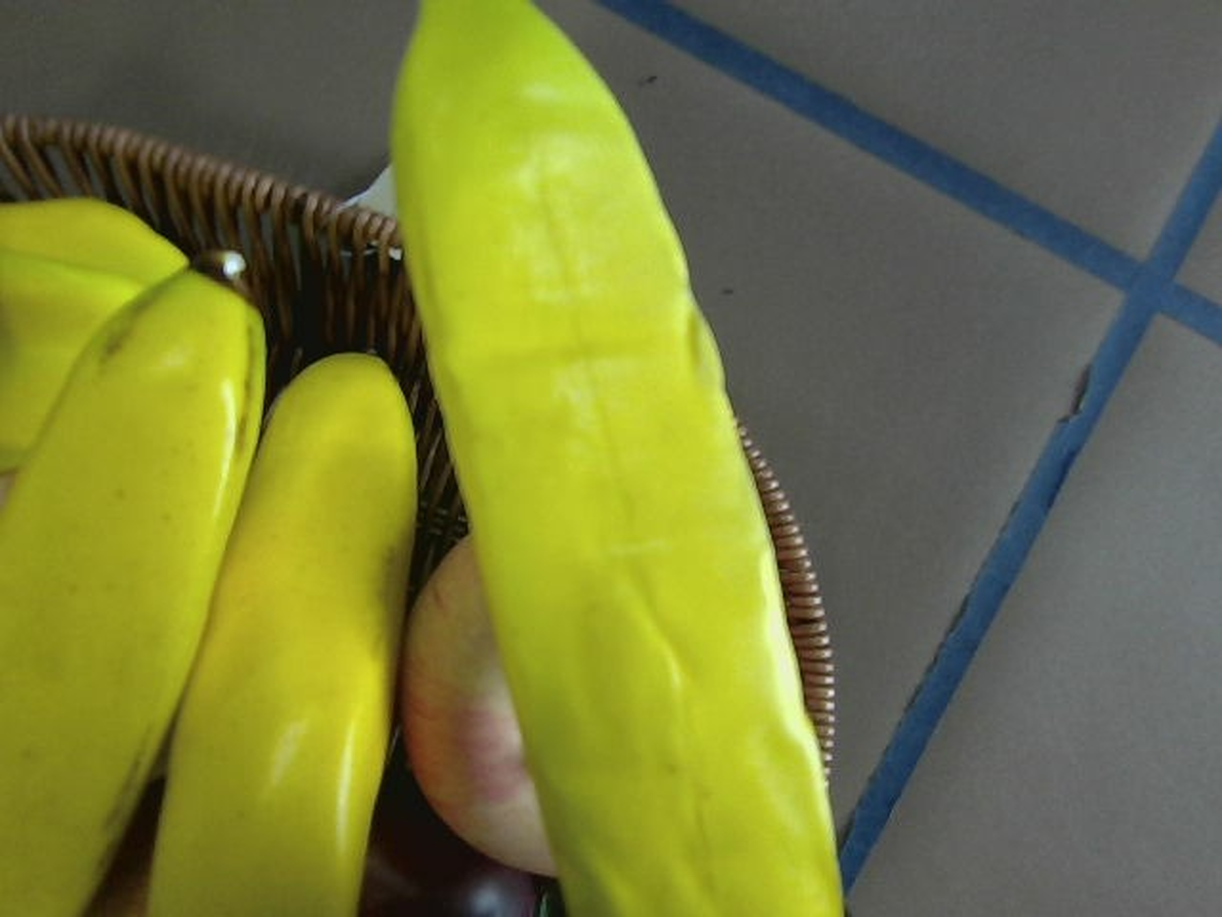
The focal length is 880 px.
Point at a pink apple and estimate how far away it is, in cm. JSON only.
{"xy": [461, 721], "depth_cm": 17.3}
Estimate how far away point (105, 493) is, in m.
0.146
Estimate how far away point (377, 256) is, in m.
0.215
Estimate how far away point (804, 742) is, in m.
0.122
